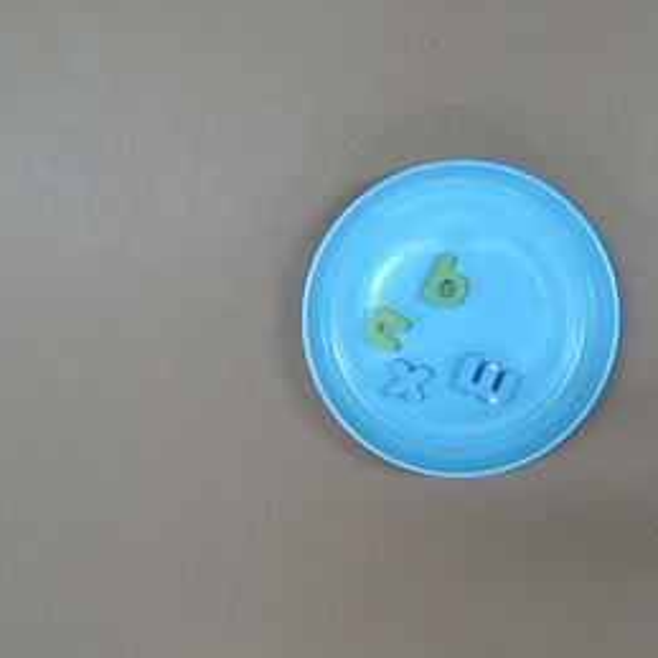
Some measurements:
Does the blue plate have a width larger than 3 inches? Yes
